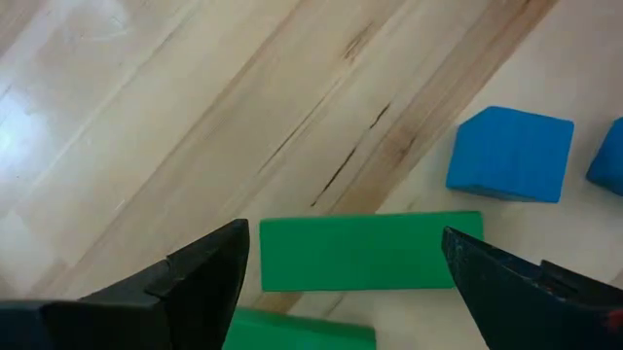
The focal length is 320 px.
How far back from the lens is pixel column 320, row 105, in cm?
14.7 cm
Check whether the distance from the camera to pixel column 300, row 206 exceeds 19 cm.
no
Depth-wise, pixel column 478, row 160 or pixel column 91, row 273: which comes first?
pixel column 478, row 160
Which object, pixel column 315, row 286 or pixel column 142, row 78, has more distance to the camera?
pixel column 142, row 78
